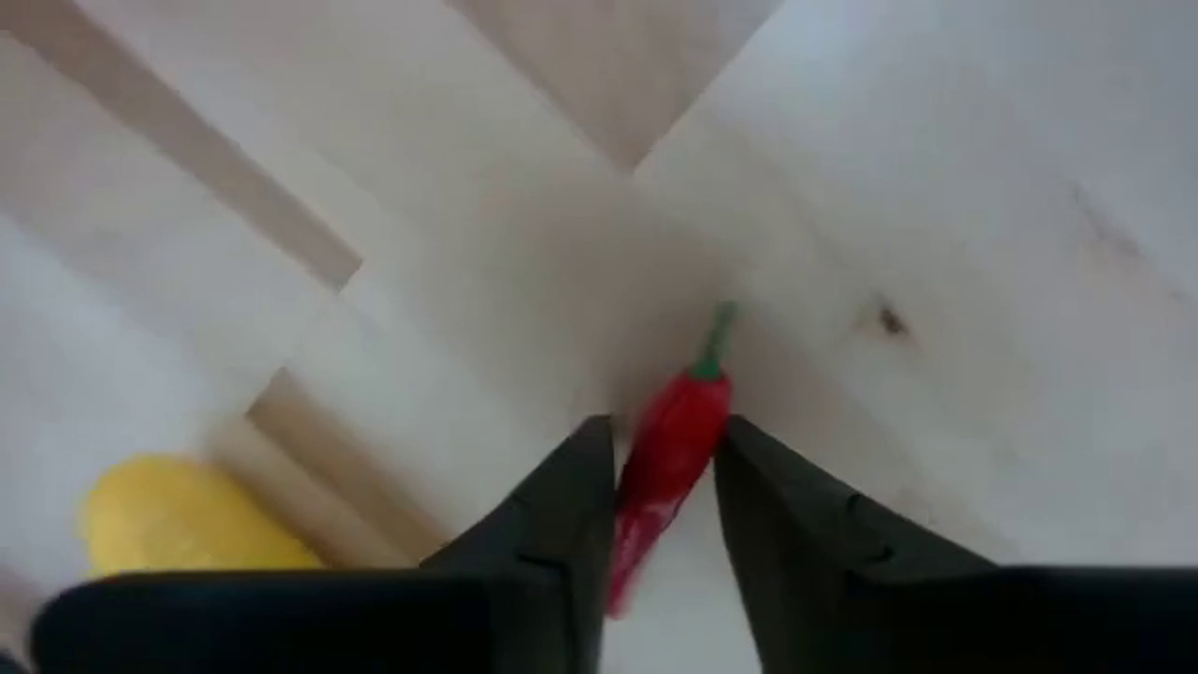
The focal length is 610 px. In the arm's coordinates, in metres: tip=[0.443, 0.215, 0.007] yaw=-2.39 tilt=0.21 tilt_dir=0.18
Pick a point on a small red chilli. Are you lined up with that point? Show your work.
Small red chilli: pixel (669, 450)
Spot straight below the gripper: (665, 444)
Offset right in the picture ≈ 0.001 m
Offset up in the picture ≈ 0.004 m
Picture right, in the arm's axes = (cos(yaw), sin(yaw)) = (cos(-2.39), sin(-2.39)) = (-0.731, -0.683)
Picture up, in the arm's axes = (-sin(yaw), cos(yaw)) = (0.683, -0.731)
Move = offset right · picture right + offset up · picture up = 0.001 · (-0.731, -0.683) + 0.004 · (0.683, -0.731) = (0.002, -0.004) m
Goal = tip + move = (0.443, 0.215) + (0.002, -0.004) = (0.445, 0.211) m
Length of the move = √(0.002² + (-0.004)²) = 0.004 m
Lined up (within 0.02 m)? 0.004 < 0.02, so yes
